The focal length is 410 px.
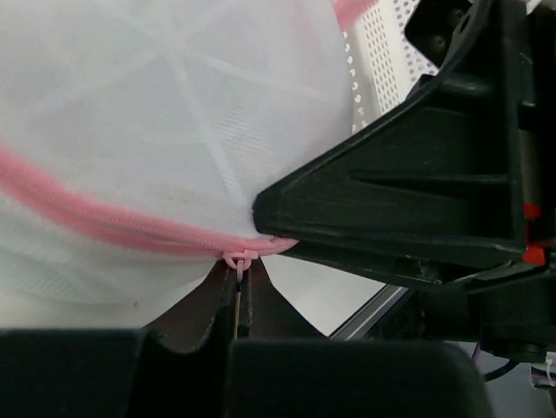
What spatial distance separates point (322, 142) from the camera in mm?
154

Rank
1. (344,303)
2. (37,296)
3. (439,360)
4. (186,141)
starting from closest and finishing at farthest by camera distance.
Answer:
1. (439,360)
2. (186,141)
3. (37,296)
4. (344,303)

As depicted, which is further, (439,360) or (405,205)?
(405,205)

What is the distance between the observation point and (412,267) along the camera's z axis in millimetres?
156

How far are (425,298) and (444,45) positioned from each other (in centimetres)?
31.9

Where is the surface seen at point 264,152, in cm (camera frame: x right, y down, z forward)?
(-0.5, -1.9, 13.9)

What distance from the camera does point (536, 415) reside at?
2.192 feet

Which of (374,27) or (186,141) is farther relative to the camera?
(374,27)

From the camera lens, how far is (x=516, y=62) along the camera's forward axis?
14.0 cm

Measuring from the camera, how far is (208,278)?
113 mm

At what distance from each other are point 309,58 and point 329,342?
142mm

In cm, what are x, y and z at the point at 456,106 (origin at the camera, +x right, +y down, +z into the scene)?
(6.3, -3.6, 14.5)

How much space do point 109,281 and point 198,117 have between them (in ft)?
0.486

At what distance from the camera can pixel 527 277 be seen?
139mm

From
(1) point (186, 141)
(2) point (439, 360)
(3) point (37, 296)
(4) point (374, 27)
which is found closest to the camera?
(2) point (439, 360)

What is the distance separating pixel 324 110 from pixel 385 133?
0.028 meters

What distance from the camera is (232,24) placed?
0.464ft

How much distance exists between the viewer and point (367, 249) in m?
0.132

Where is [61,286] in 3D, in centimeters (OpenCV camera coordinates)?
(-12.2, 4.4, 22.1)

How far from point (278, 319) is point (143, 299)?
0.199 m

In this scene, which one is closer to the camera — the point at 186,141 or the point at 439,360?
the point at 439,360

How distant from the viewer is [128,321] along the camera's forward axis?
0.253 m
